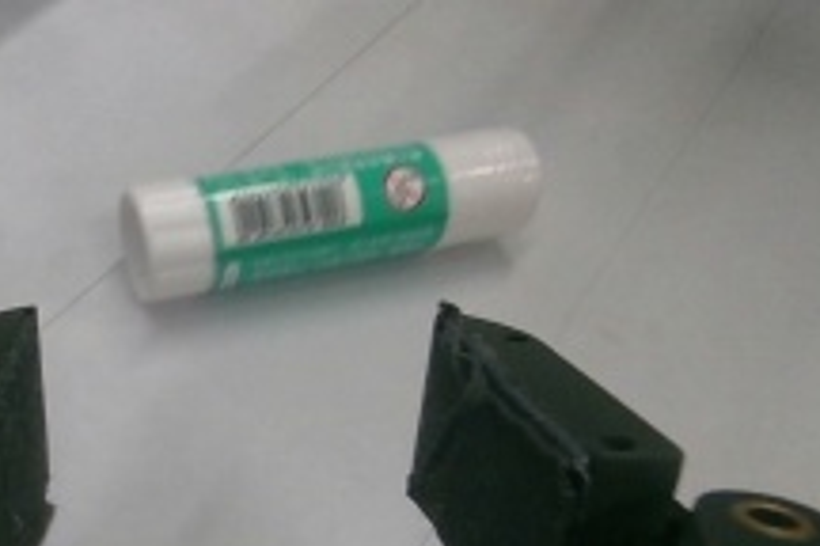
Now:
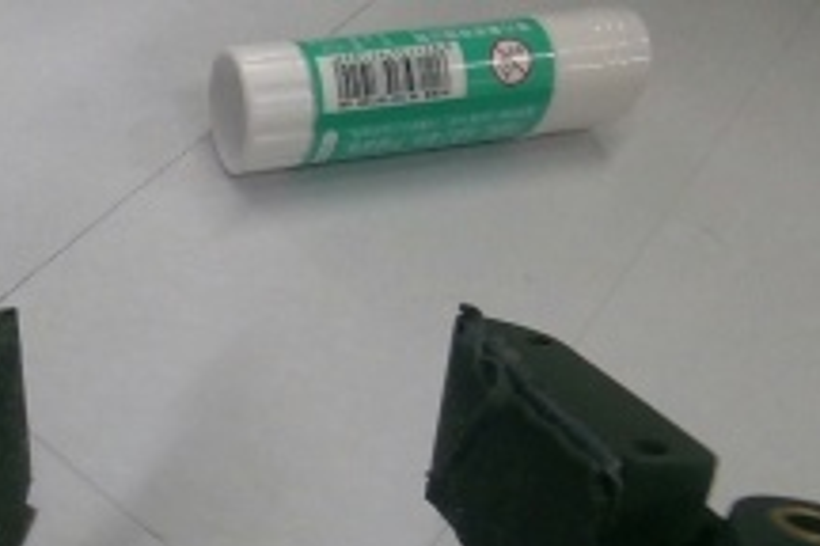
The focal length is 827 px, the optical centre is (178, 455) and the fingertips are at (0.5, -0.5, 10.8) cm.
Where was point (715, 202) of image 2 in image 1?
[617, 305]
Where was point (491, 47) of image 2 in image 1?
[385, 176]
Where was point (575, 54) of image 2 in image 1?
[468, 175]
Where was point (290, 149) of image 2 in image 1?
[194, 281]
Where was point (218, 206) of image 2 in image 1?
[131, 334]
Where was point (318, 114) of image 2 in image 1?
[217, 249]
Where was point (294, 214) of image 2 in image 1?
[205, 337]
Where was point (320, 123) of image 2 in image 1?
[221, 257]
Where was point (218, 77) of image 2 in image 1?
[125, 214]
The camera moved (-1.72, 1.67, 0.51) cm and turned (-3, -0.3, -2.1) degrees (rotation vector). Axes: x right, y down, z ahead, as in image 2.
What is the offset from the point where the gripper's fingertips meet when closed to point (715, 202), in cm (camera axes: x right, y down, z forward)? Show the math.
In image 1: (617, 305)
Lens distortion: small
Corrected for the turn = (617, 305) rotated by (3, 0.3, 2.1) degrees = (633, 276)
Parallax in x = 633 − 715 = -82 px
Pixels from centre = 633 − 178 = 455 px
Depth = (focal length × move right − pixels from centre × move ahead) / parallax = (827 × (-1.72) − 455 × 0.51) / (-82) = (-1422.44 − 232.05) / (-82) = -1654.49 / (-82) = 20.2 cm
Right of the camera ≈ 13.3 cm
Down from the camera ≈ -6.2 cm
From the fingertips = (right, down, depth) − fingertips = (13.3, -6.2, 20.2) − (0.5, -0.5, 10.8) = (12.8, -5.7, 9.4) cm
Is that point where the fingertips would close? no
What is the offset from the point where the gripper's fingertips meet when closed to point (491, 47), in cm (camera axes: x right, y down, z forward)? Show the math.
In image 1: (385, 176)
Lens distortion: small
Corrected for the turn = (385, 176) rotated by (3, 0.3, 2.1) degrees = (405, 135)
Parallax in y = 135 − 47 = 88 px
Pixels from centre = 135 − 455 = -320 px
Depth = (focal length × move down − pixels from centre × move ahead) / parallax = (827 × 1.67 − (-320) × 0.51) / 88 = (1381.09 − (-163.2)) / 88 = 1544.29 / 88 = 17.5 cm
Right of the camera = (x − centre x) × depth / focal length = (491 − 178) × 17.5 / 827 = 6.6 cm
Down from the camera = (y − centre y) × depth / focal length = (47 − 455) × 17.5 / 827 = -8.6 cm
From the fingertips = (right, down, depth) − fingertips = (6.6, -8.6, 17.5) − (0.5, -0.5, 10.8) = (6.1, -8.1, 6.7) cm
Is that point where the fingertips would close? no
